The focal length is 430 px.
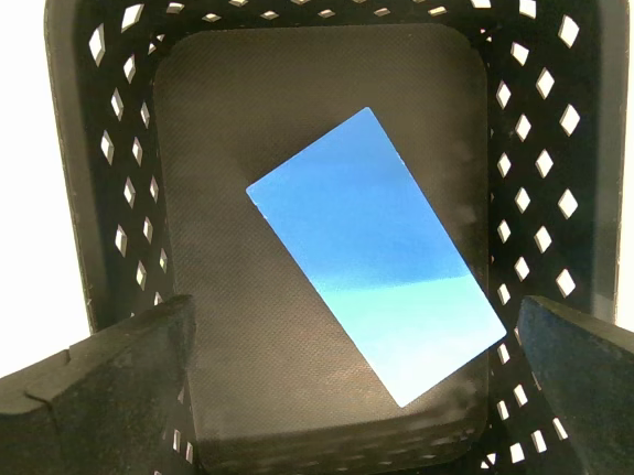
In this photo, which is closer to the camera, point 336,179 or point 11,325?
point 336,179

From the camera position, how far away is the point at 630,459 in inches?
2.87

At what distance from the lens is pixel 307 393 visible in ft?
0.564

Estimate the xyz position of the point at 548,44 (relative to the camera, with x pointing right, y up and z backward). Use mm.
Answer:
(69, 57, -127)

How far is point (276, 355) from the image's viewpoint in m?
0.168

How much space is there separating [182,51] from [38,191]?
7.0cm

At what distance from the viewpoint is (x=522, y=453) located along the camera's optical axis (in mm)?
158

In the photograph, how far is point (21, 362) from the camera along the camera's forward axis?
0.158 m

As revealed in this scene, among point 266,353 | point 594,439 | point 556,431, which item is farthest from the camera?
point 266,353

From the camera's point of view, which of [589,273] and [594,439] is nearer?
[594,439]

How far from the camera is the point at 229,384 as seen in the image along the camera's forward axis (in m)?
0.168

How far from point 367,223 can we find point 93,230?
70 mm

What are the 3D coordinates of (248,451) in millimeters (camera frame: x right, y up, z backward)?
(-28, -87, -172)

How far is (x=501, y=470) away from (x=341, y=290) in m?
0.109

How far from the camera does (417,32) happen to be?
0.156 metres

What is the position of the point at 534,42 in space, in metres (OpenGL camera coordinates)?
(0.067, 0.060, -0.133)

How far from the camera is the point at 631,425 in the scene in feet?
0.237

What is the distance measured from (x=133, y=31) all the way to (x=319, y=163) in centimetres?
6.5

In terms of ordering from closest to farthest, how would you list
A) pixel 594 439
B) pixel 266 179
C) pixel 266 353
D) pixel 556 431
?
1. pixel 594 439
2. pixel 266 179
3. pixel 556 431
4. pixel 266 353

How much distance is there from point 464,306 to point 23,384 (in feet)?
0.357

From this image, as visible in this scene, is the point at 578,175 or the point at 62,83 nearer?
the point at 62,83

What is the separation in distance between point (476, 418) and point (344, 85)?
5.75 inches

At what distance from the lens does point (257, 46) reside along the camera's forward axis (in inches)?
5.94
